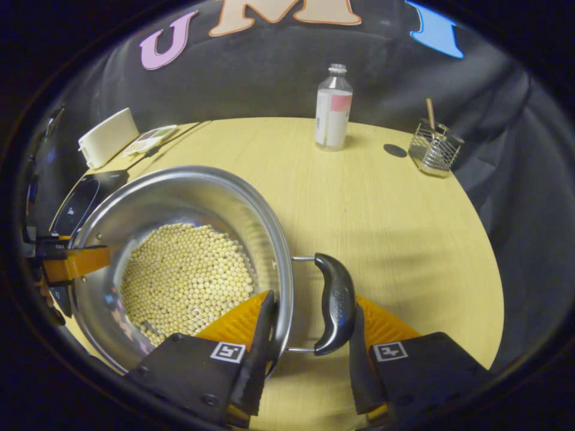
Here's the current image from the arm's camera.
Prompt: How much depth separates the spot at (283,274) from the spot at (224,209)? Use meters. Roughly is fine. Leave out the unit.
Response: 0.07

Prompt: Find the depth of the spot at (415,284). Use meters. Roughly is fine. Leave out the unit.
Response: 0.18

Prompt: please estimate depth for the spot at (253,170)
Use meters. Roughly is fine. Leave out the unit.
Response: 0.32

